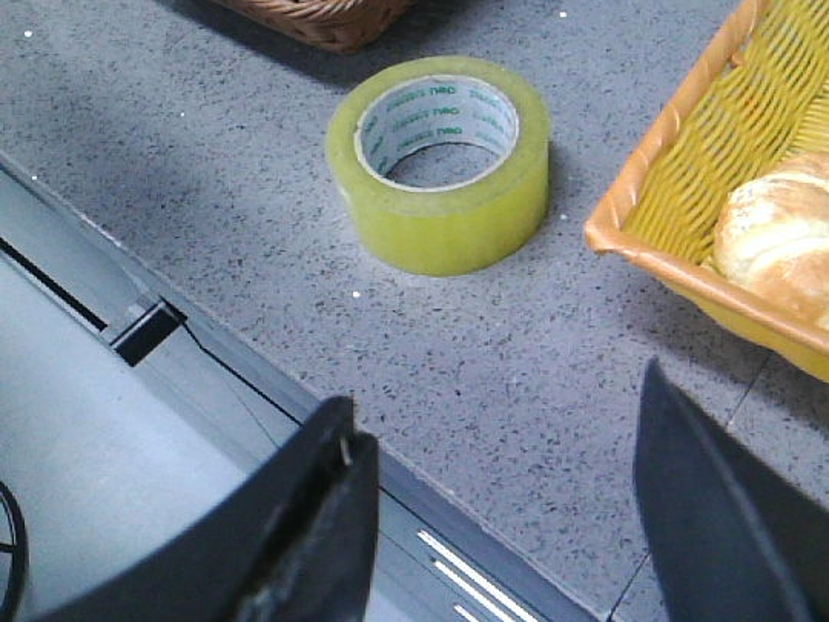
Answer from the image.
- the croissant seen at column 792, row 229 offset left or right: right 12 cm
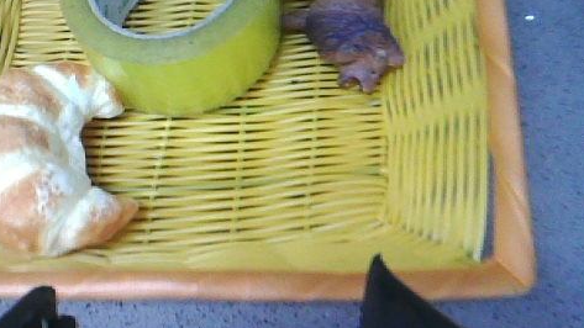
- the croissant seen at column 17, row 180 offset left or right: left 8 cm
